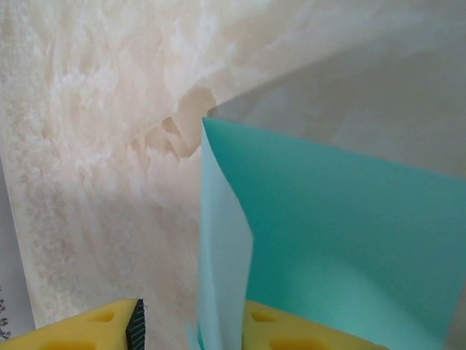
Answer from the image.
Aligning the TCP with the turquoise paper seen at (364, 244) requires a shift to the right.
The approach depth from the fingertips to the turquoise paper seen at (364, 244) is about 1.4 cm.
